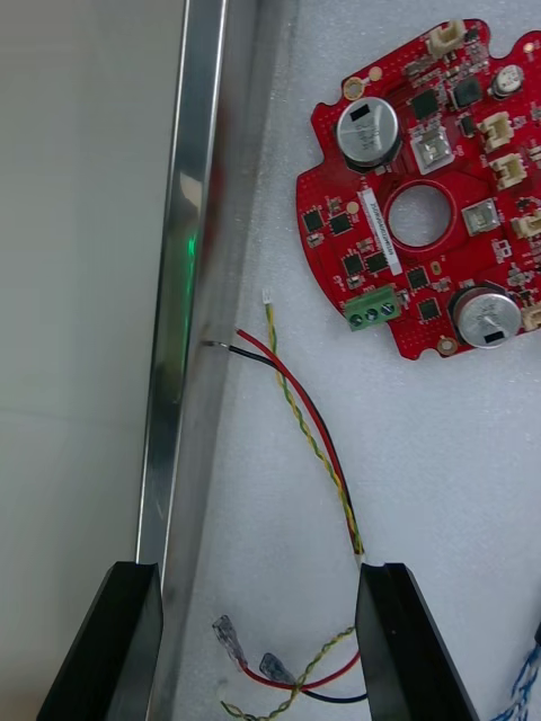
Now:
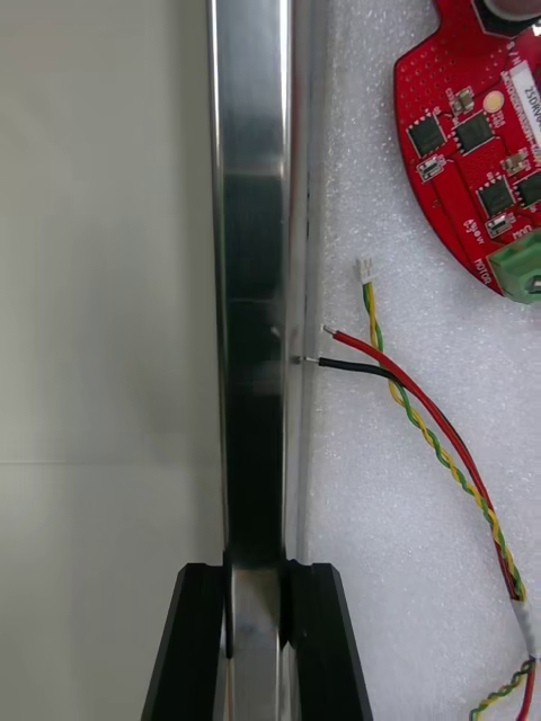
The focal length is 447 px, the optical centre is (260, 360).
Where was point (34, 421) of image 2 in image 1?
[115, 397]
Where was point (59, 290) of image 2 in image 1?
[149, 312]
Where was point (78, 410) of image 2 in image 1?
[146, 394]
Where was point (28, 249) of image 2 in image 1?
[135, 284]
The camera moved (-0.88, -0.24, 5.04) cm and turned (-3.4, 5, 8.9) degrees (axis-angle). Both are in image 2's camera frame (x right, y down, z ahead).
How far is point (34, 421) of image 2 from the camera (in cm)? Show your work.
In image 1: (115, 397)
Lens distortion: small
With the camera's turn undone = (115, 397) rotated by (3.4, -5, -8.9) degrees = (77, 397)
Parallax in x = 77 - 34 = 43 px
Pixels from centre = 77 - 260 = -183 px
Depth = (focal length · move right - pixels from centre · move ahead) / parallax = (447 · (-0.88) - (-183) · 5.04) / 43 = (-393.36 - (-922.32)) / 43 = 528.96 / 43 = 12.3 cm
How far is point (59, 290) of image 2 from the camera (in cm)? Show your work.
In image 1: (149, 312)
Lens distortion: small
With the camera's turn undone = (149, 312) rotated by (3.4, -5, -8.9) degrees = (97, 305)
Parallax in x = 97 - 59 = 38 px
Pixels from centre = 97 - 260 = -163 px
Depth = (focal length · move right - pixels from centre · move ahead) / parallax = (447 · (-0.88) - (-163) · 5.04) / 38 = (-393.36 - (-821.52)) / 38 = 428.16 / 38 = 11.3 cm
